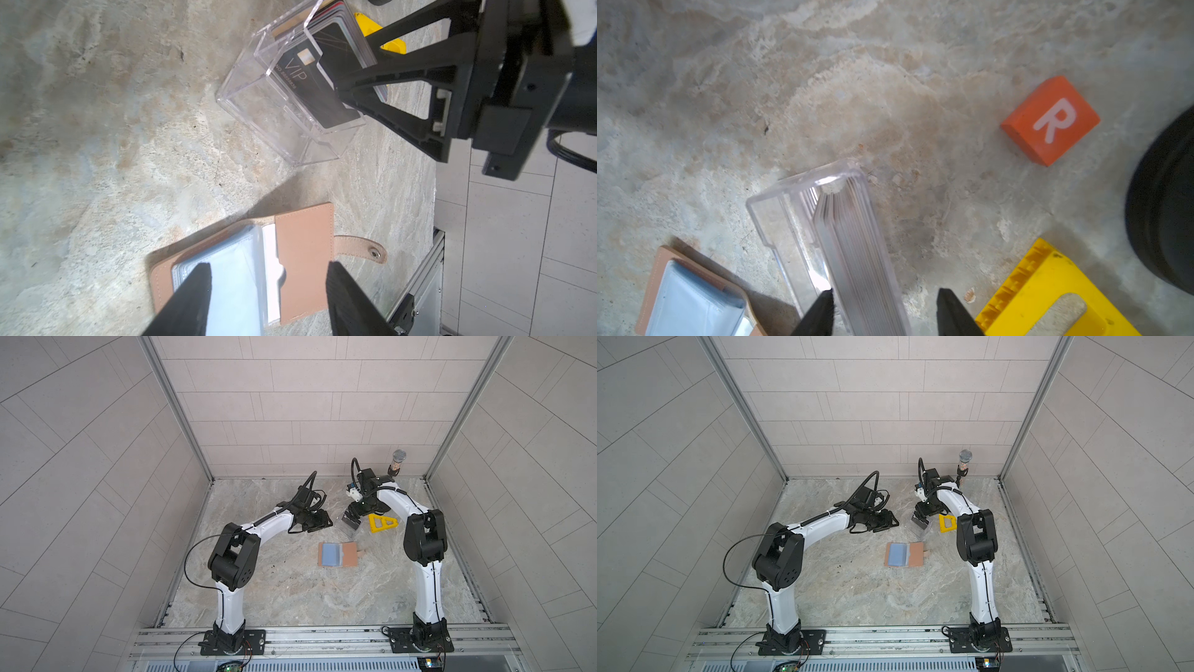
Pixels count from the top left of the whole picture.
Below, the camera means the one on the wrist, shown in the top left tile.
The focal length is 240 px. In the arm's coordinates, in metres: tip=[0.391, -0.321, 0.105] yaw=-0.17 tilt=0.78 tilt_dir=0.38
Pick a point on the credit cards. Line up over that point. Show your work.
Credit cards: pixel (309, 73)
Where the gripper would land: (181, 205)
Error right in the image: about 0.081 m
Error up in the image: about 0.085 m
Image right, in the arm's axes = (cos(yaw), sin(yaw)) = (cos(-0.17), sin(-0.17)) = (0.986, -0.169)
Image up, in the arm's axes = (-sin(yaw), cos(yaw)) = (0.169, 0.986)
Move = error right * image right + error up * image up = 0.081 * (0.986, -0.169) + 0.085 * (0.169, 0.986) = (0.094, 0.070) m
Target = tip + move = (0.391, -0.321) + (0.094, 0.070) = (0.485, -0.251) m
Length of the move = sqrt(0.094^2 + 0.070^2) = 0.117 m
Lined up before moving (within 0.02 m)? 0.117 >= 0.02, so no
